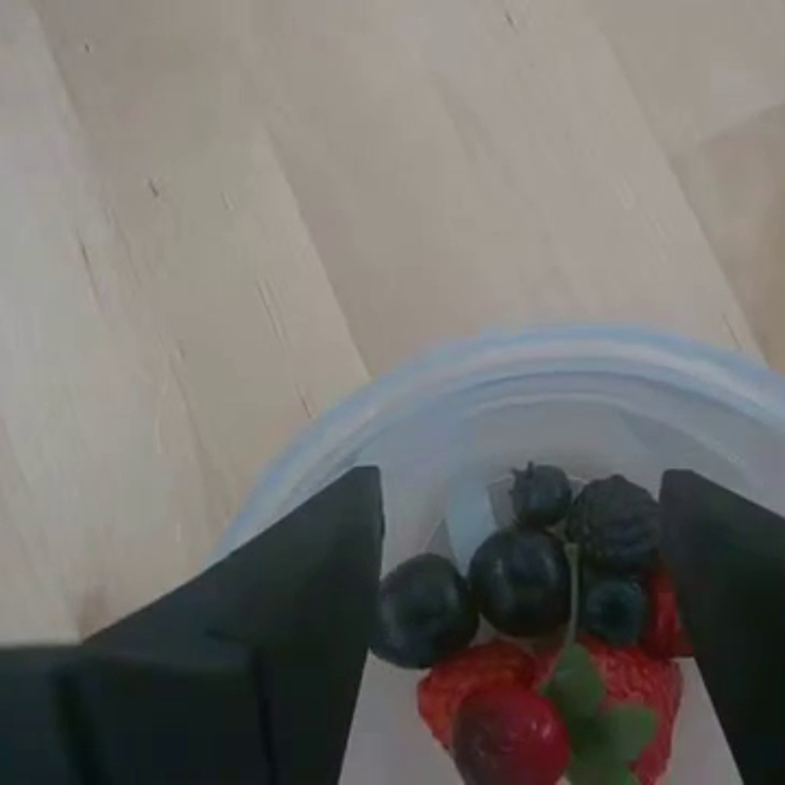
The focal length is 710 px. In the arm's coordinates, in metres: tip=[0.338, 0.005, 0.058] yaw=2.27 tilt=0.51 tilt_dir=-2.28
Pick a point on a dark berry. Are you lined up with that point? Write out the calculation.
Dark berry: at (546, 504)
Where the gripper would land: (536, 504)
Error right in the image ~ 0.002 m
Error up in the image ~ -0.001 m
Image right, in the arm's axes = (cos(yaw), sin(yaw)) = (cos(2.27), sin(2.27)) = (-0.644, 0.765)
Image up, in the arm's axes = (-sin(yaw), cos(yaw)) = (-0.765, -0.644)
Move = error right * image right + error up * image up = 0.002 * (-0.644, 0.765) + (-0.001) * (-0.765, -0.644) = (-0.001, 0.002) m
Goal = tip + move = (0.338, 0.005) + (-0.001, 0.002) = (0.337, 0.007) m
Length of the move = sqrt((-0.001)**2 + 0.002**2) = 0.002 m
Lined up (within 0.02 m)? 0.002 < 0.02, so yes
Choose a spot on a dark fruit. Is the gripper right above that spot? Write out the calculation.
Dark fruit: at (426, 609)
Where the gripper would land: (536, 504)
Error right in the image ~ -0.022 m
Error up in the image ~ -0.021 m
Image right, in the arm's axes = (cos(yaw), sin(yaw)) = (cos(2.27), sin(2.27)) = (-0.644, 0.765)
Image up, in the arm's axes = (-sin(yaw), cos(yaw)) = (-0.765, -0.644)
Move = error right * image right + error up * image up = -0.022 * (-0.644, 0.765) + (-0.021) * (-0.765, -0.644) = (0.030, -0.003) m
Goal = tip + move = (0.338, 0.005) + (0.030, -0.003) = (0.368, 0.002) m
Length of the move = sqrt(0.030**2 + (-0.003)**2) = 0.030 m
Lined up (within 0.02 m)? 0.030 >= 0.02, so no
